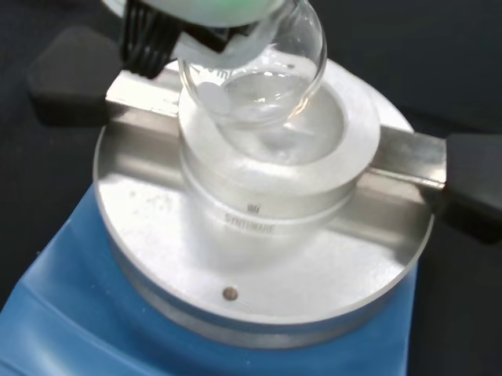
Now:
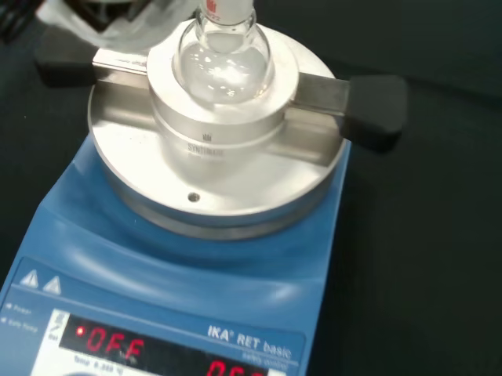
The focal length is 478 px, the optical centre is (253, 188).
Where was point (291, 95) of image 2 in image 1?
[372, 158]
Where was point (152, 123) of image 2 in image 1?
[178, 180]
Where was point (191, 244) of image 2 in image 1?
[218, 348]
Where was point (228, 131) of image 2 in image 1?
[284, 202]
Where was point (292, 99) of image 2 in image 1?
[371, 161]
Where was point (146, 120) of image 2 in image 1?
[170, 175]
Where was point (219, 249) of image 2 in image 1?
[255, 358]
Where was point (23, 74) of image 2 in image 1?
[22, 99]
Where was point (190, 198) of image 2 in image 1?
[225, 295]
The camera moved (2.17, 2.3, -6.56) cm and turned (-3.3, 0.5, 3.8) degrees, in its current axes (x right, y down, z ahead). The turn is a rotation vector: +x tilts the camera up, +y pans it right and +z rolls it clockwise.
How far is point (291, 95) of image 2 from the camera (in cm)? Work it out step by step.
Match in image 1: (372, 158)
Lens distortion: small
With the camera's turn undone = (372, 158) rotated by (3.3, -0.5, -3.8) degrees = (365, 123)
Disparity in x = 365 - 291 = 74 px
Pixels from centre = 365 - 253 = 112 px
Depth = (focal length * move right - pixels from centre * move ahead) / disparity = (478 * 2.17 - 112 * (-6.56)) / 74 = (1037.26 - (-734.72)) / 74 = 1771.98 / 74 = 23.9 cm
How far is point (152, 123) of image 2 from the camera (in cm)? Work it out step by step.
Match in image 1: (178, 180)
Lens distortion: small
With the camera's turn undone = (178, 180) rotated by (3.3, -0.5, -3.8) degrees = (172, 158)
Disparity in y = 158 - 123 = 35 px
Pixels from centre = 158 - 188 = -30 px
Depth = (focal length * move down - pixels from centre * move ahead) / disparity = (478 * 2.3 - (-30) * (-6.56)) / 35 = (1099.4 - 196.8) / 35 = 902.6 / 35 = 25.8 cm
